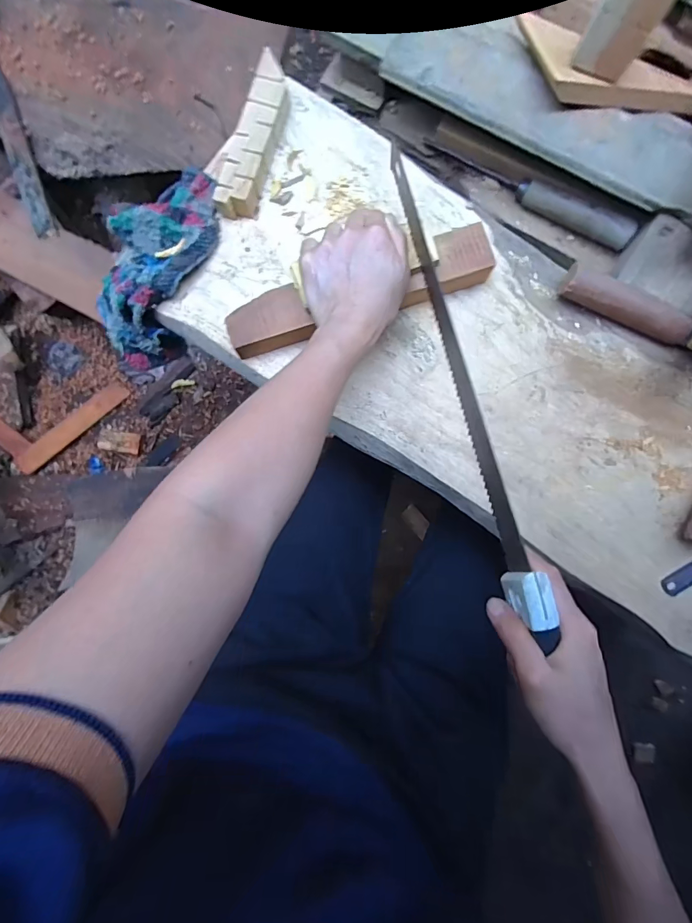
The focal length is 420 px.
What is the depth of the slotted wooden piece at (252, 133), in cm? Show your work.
Edges: (275, 57), (223, 217)
Actual span ~ 17.6 cm
Span in the image = sqrt((275 - 223)**2 + (217 - 57)**2) = 168 px
Distance from the camera = focal length * actual span / span in the image = 420 * 17.6 / 168 = 44.0 cm
